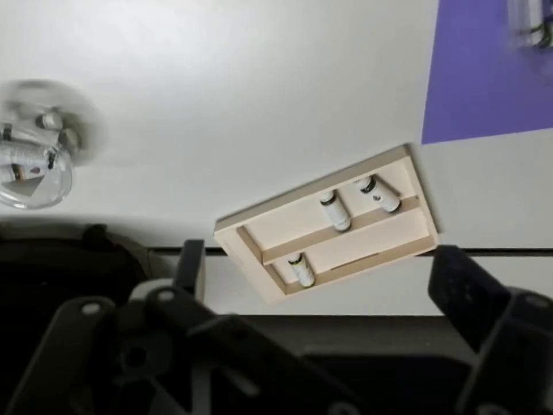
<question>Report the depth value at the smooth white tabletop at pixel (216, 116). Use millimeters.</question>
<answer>about 519 mm</answer>
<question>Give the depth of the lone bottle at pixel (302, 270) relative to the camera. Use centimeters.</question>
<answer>about 66.2 cm</answer>
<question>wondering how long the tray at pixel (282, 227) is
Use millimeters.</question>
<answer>about 285 mm</answer>
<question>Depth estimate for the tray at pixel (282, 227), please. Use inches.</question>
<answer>about 24.9 in</answer>
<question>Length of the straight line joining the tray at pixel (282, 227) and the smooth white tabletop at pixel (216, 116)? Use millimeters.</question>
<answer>about 204 mm</answer>
